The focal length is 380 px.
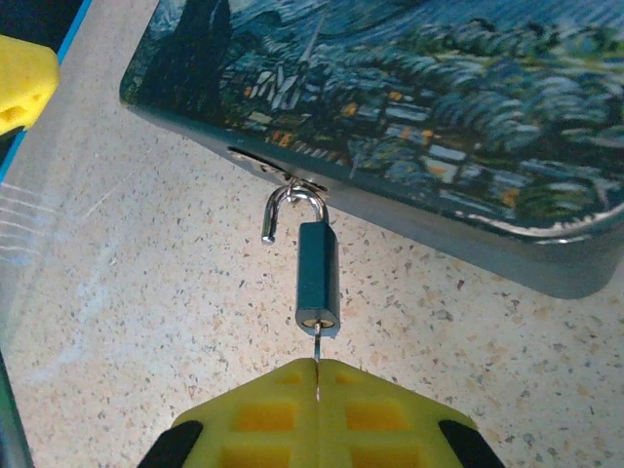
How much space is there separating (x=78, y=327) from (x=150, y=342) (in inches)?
3.58

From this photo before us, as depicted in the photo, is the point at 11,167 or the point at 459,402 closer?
the point at 459,402

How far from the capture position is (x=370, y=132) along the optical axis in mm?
78

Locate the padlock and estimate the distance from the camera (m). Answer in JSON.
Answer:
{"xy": [318, 277], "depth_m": 0.096}

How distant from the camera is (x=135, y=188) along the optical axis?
279 mm

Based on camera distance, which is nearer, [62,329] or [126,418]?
[126,418]

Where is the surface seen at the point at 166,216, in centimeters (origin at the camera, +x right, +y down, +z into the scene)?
(-9.5, -1.4, 24.5)

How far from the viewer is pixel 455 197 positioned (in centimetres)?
6.6

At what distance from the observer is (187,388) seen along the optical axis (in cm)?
19.2

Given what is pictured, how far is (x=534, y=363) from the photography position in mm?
113

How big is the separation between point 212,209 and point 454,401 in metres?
0.159

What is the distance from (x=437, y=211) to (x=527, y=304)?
2.81 inches

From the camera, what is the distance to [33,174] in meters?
0.421

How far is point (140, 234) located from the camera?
0.257 m

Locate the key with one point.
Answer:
(318,343)

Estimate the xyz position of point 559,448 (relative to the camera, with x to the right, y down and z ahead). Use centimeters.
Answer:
(6.8, 5.8, 10.4)

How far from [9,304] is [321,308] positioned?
39.5cm

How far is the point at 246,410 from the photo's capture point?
7.2 centimetres

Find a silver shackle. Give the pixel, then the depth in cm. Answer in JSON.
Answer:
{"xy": [270, 218], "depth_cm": 11.2}

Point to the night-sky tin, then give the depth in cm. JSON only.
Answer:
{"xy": [418, 107], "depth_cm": 7.3}

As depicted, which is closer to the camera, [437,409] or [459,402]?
[437,409]
